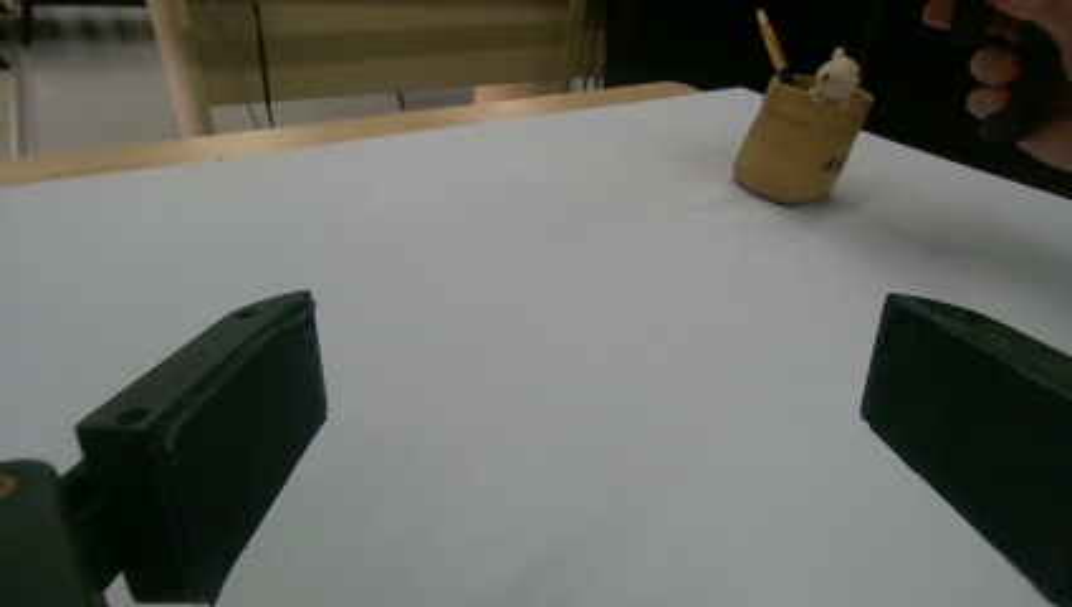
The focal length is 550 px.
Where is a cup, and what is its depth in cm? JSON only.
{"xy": [790, 160], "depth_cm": 38.8}
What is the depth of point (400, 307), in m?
0.257
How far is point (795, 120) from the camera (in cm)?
37.8
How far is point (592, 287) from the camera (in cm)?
29.0
